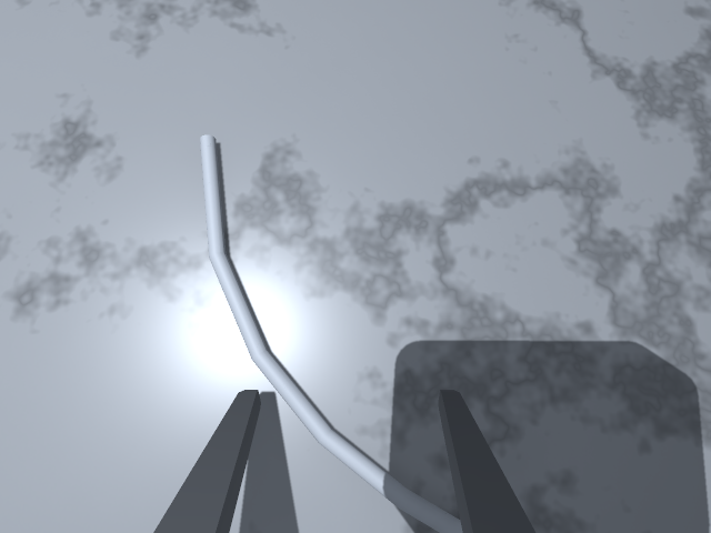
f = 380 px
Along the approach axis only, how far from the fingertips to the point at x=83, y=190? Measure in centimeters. 5.5
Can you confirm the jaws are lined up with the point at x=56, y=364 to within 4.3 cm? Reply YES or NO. NO.
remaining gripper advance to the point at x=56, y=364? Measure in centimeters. 1.1
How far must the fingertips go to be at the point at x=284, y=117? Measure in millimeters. 104
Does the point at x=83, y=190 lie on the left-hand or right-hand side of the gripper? left
